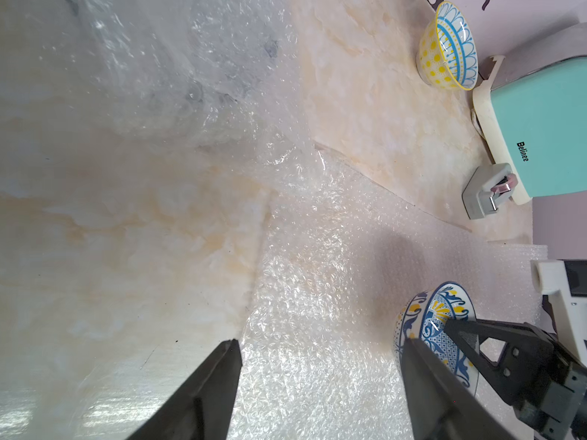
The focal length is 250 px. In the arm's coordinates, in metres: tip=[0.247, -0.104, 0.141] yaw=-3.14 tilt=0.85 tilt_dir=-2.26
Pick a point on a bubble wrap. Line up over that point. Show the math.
Bubble wrap: at (354, 250)
Spot straight below the gripper: (223, 306)
Gap right in the image ≈ 0.140 m
Gap up in the image ≈ 0.043 m
Image right, in the arm's axes = (cos(yaw), sin(yaw)) = (cos(-3.14), sin(-3.14)) = (-1.000, -0.002)
Image up, in the arm's axes = (-sin(yaw), cos(yaw)) = (0.002, -1.000)
Move = gap right × image right + gap up × image up = 0.140 × (-1.000, -0.002) + 0.043 × (0.002, -1.000) = (-0.140, -0.043) m
Target = tip + move = (0.247, -0.104) + (-0.140, -0.043) = (0.107, -0.147) m
Length of the move = √((-0.140)² + (-0.043)²) = 0.146 m
Lined up before the move (within 0.02 m)? 0.146 ≥ 0.02, so no
